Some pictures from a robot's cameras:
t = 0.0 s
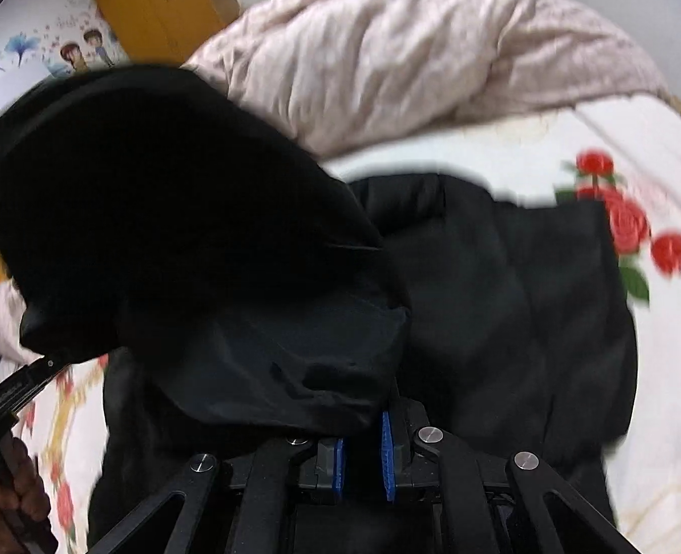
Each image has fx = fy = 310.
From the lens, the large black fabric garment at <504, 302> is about 145mm away.
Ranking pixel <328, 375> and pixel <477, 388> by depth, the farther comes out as pixel <477, 388>.
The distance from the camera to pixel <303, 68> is 358mm.
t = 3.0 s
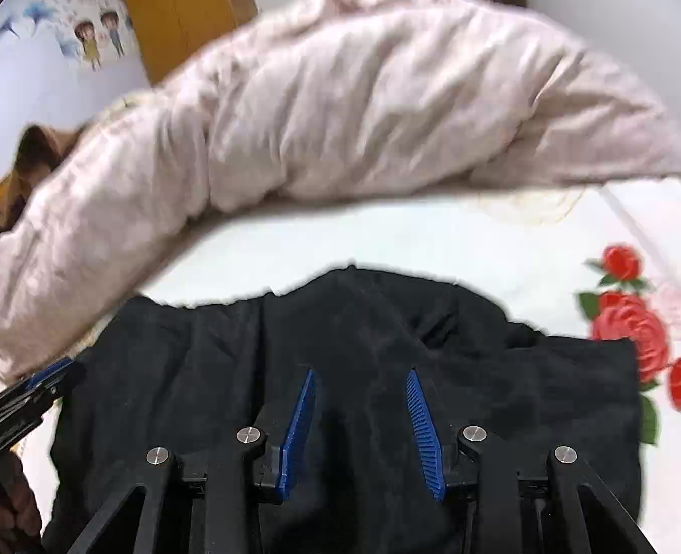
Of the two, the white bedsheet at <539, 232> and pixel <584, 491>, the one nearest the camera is pixel <584, 491>.
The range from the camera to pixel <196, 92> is 354mm.
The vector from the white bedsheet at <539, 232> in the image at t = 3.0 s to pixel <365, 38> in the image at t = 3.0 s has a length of 301mm.
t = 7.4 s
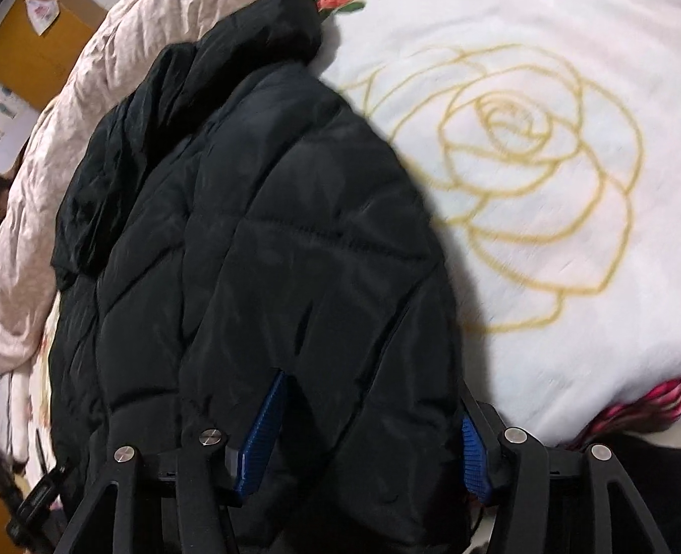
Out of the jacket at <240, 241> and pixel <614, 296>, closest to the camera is pixel <614, 296>.
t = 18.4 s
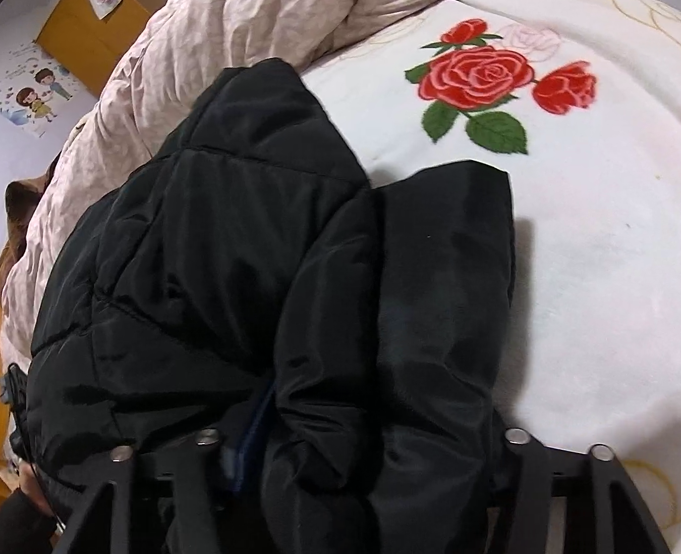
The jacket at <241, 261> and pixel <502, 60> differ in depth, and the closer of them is the jacket at <241, 261>.
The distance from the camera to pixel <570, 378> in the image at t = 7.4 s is 81mm.
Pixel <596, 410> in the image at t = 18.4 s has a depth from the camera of 70mm.
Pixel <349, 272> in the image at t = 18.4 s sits 94mm from the camera.
